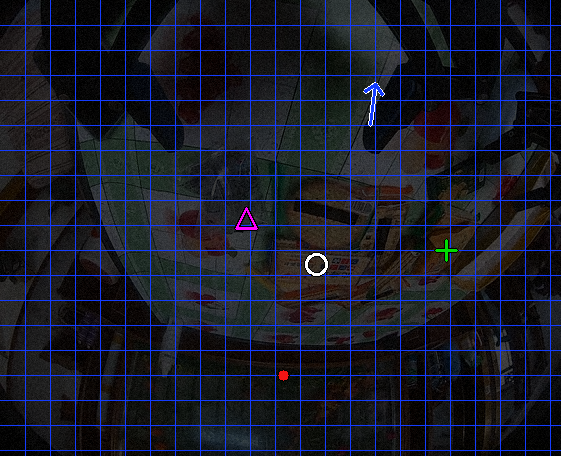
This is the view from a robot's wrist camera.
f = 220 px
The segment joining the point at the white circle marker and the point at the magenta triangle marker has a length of 8.9 centimetres.
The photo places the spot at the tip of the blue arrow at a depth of 13.3 centimetres.
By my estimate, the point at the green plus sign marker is 19.9 centimetres from the camera.
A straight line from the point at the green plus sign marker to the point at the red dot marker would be 125.0 centimetres long.
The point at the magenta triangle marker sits 20.9 centimetres from the camera.
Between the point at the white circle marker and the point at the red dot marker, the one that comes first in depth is the point at the white circle marker.
